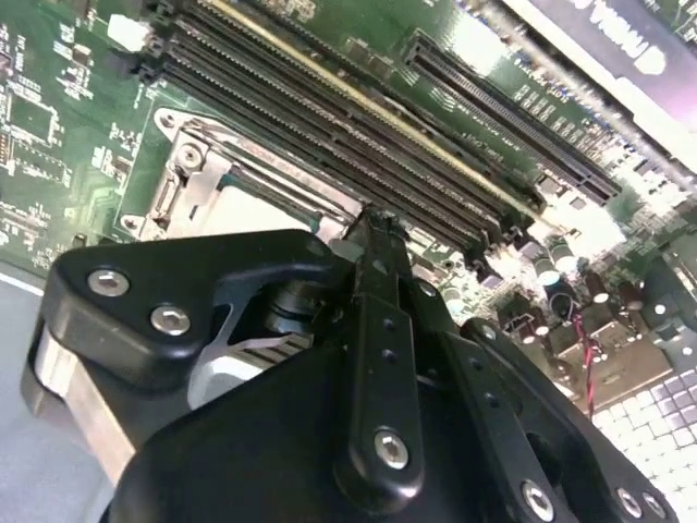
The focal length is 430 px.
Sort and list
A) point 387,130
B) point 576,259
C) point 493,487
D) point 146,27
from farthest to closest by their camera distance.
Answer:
point 576,259, point 387,130, point 146,27, point 493,487

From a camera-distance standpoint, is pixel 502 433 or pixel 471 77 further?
pixel 471 77

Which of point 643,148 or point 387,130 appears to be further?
point 387,130

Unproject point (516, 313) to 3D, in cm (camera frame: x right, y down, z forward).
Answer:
(7.6, 2.4, 19.3)

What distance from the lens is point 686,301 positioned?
0.168 meters

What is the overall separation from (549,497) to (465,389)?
0.022 metres

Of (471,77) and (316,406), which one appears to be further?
(471,77)

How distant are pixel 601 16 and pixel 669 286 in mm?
151

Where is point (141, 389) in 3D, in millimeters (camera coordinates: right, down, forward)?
(-32, 21, 68)

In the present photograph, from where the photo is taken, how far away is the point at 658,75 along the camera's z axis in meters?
0.070

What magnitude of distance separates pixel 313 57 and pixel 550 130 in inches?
3.28

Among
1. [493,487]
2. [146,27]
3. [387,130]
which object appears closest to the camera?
[493,487]

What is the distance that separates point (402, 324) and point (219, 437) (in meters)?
0.046

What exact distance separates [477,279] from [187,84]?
0.127m

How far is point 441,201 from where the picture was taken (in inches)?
6.47

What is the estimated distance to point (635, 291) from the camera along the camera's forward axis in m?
0.183

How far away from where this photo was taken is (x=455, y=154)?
0.155 metres

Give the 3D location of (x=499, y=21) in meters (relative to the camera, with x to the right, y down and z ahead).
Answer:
(0.024, -0.037, 0.066)

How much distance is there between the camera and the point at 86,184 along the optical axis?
0.582ft

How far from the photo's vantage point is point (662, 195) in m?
0.159

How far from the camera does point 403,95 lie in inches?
5.64

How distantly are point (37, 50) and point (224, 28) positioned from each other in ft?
0.223

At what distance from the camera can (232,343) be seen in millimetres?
101
